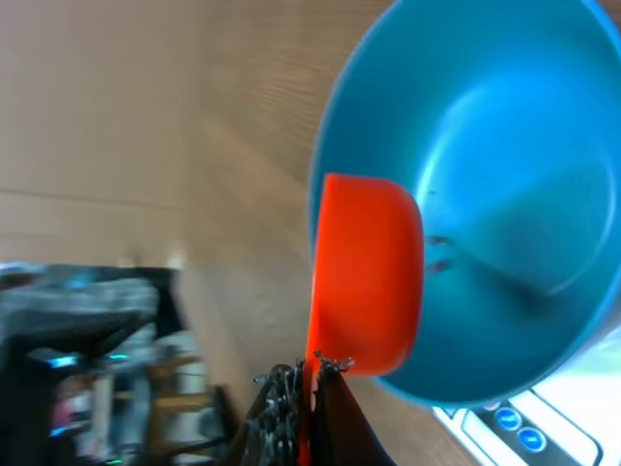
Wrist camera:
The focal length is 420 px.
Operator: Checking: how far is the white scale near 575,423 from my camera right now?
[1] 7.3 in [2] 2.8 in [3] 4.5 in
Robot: [1] 7.3 in
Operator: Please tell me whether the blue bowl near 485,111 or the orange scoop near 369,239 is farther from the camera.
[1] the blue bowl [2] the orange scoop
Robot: [1] the blue bowl
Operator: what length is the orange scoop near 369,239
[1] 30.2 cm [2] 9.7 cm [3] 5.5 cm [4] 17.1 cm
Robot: [3] 5.5 cm
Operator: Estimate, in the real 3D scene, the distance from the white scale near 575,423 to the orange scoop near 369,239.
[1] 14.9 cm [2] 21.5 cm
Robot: [1] 14.9 cm
